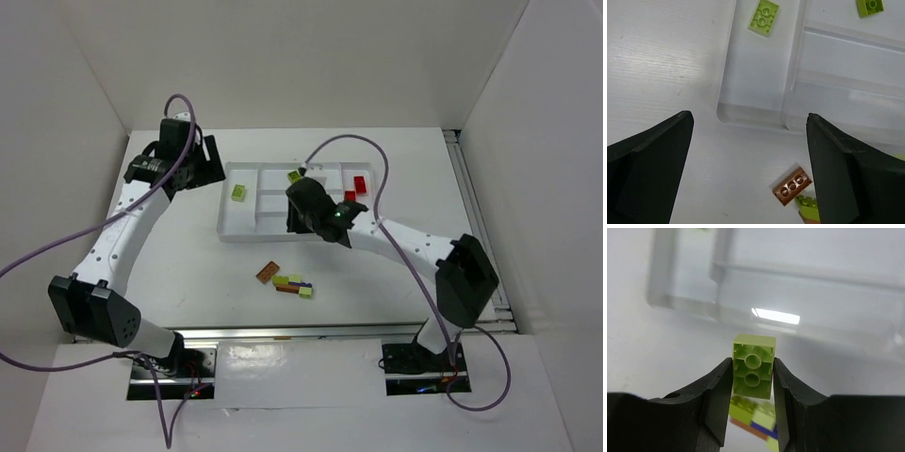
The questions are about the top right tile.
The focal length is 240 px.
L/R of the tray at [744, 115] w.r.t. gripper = left
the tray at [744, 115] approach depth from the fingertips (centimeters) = 13.3
